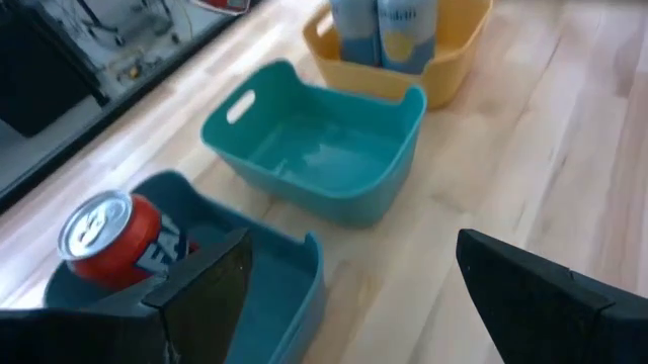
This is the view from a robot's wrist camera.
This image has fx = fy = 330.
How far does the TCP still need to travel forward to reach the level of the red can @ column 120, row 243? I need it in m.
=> 0.091 metres along the approach axis.
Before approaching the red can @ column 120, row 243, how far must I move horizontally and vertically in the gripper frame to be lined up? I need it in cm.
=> It's 14.6 centimetres left and 5.3 centimetres down in the gripper's frame.
